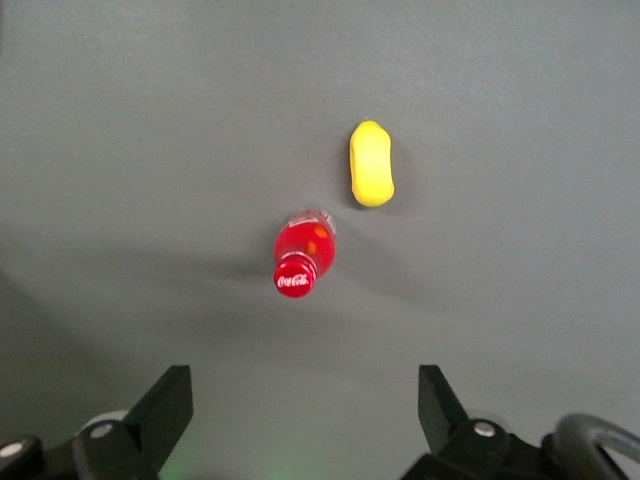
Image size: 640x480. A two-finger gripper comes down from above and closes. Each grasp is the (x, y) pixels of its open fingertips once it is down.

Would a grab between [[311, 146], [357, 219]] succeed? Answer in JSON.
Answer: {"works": false, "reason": "slips"}

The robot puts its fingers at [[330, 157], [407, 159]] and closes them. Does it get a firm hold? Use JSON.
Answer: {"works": true}

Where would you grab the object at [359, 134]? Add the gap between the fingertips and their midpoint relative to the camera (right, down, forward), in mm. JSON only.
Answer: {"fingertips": [[342, 166], [396, 162]], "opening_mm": 57, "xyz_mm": [46, -79, 400]}

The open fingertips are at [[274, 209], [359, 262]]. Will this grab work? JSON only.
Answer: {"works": false, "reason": "slips"}

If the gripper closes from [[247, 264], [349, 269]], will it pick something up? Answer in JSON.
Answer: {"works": true}

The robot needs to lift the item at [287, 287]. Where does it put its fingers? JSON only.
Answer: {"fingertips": [[251, 267], [345, 256]]}

